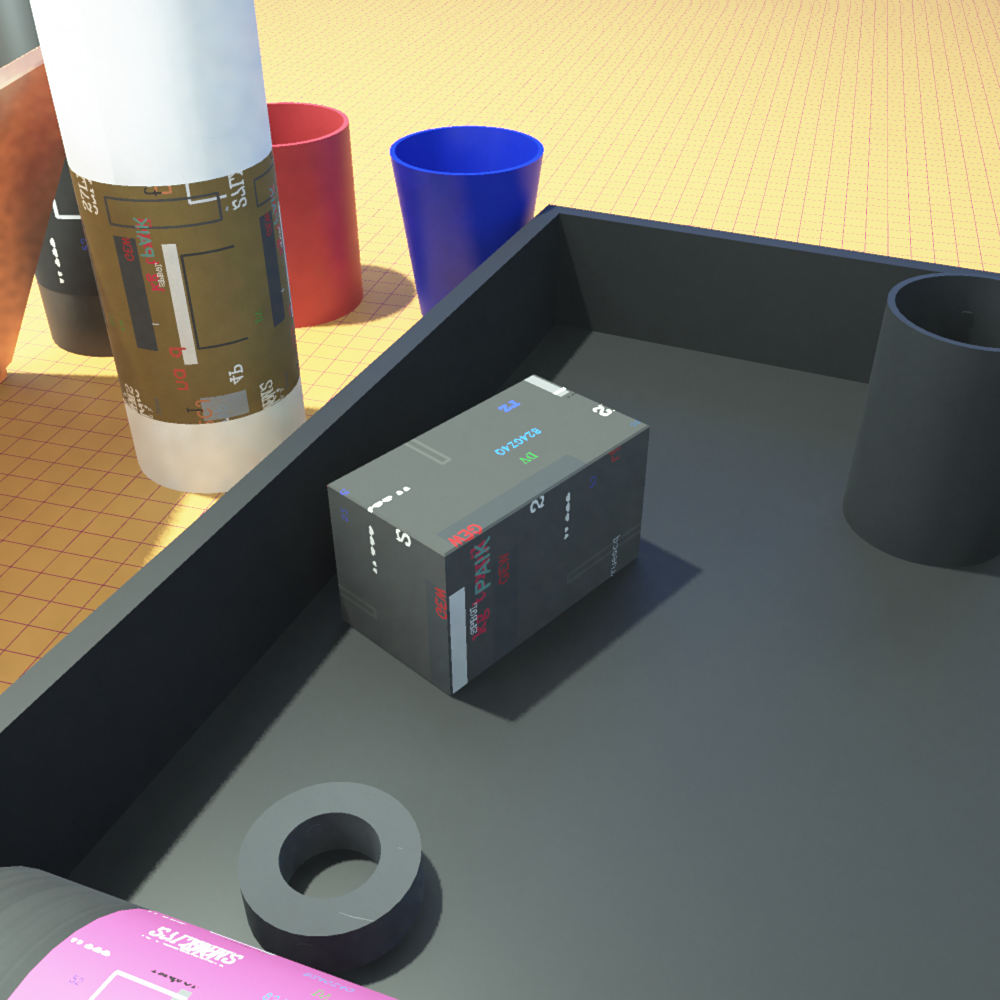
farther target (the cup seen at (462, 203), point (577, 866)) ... cup seen at (462, 203)
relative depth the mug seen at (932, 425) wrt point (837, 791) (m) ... 0.067
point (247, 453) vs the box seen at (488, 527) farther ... point (247, 453)
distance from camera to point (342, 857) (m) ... 0.364
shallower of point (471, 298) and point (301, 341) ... point (471, 298)
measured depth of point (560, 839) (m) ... 0.370
